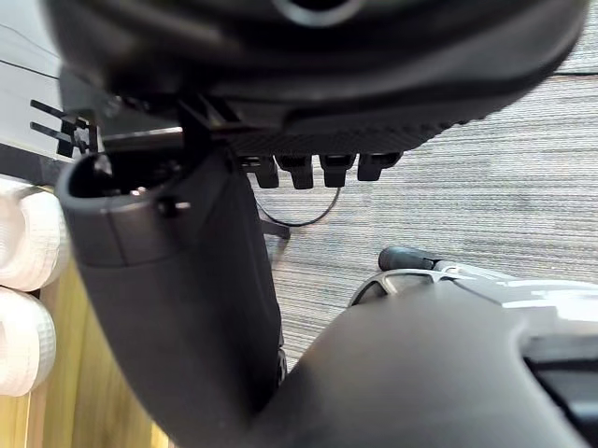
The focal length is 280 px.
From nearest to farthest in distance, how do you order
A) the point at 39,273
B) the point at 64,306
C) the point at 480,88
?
the point at 480,88 < the point at 39,273 < the point at 64,306

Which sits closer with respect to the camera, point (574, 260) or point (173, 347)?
point (173, 347)

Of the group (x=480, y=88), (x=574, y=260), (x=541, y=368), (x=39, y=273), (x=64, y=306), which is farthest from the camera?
(x=574, y=260)

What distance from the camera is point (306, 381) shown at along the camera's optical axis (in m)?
0.070

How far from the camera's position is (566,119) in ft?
1.560

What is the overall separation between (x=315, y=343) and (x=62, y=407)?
1.109 feet

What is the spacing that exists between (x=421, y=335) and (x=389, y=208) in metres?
0.520

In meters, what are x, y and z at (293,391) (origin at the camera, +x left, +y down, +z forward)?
(0.003, 0.041, 0.070)

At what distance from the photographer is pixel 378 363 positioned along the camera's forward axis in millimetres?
71

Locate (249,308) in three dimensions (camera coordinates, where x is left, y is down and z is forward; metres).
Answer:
(0.013, 0.018, 0.064)

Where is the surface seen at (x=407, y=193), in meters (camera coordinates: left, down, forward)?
(-0.205, -0.069, 0.560)

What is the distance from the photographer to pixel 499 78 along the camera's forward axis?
0.045 meters

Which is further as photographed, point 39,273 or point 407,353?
point 39,273

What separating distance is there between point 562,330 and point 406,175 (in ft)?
1.746

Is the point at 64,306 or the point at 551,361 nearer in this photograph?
the point at 551,361

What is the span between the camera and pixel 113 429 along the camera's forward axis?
0.333 meters

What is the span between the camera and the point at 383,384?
6.5 centimetres

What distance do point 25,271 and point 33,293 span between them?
2.6 centimetres

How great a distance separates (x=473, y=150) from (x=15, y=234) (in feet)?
2.098

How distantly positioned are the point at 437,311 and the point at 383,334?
0.017 m

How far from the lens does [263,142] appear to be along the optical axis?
6.5cm

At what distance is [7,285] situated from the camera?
0.213m

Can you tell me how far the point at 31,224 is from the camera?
0.693 ft
